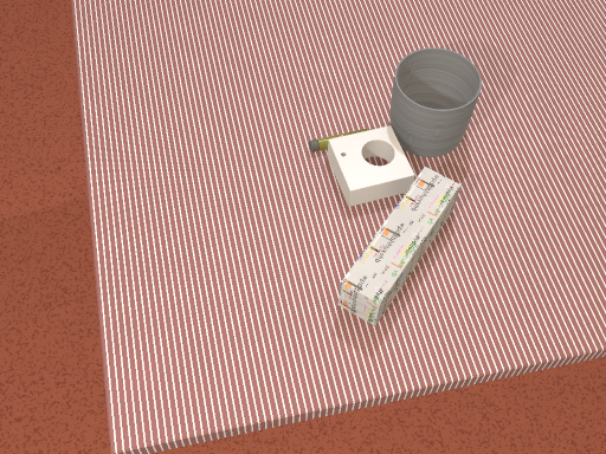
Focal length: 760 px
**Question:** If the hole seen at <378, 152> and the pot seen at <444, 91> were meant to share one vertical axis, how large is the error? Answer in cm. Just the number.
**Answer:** 11.3

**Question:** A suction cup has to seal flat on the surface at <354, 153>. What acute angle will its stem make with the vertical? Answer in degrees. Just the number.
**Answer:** 1

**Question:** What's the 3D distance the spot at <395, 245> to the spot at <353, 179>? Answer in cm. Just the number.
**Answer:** 13.3

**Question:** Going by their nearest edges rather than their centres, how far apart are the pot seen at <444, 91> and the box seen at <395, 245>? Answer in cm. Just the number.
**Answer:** 6.2

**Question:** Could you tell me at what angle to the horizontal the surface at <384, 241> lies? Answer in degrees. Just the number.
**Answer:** 0

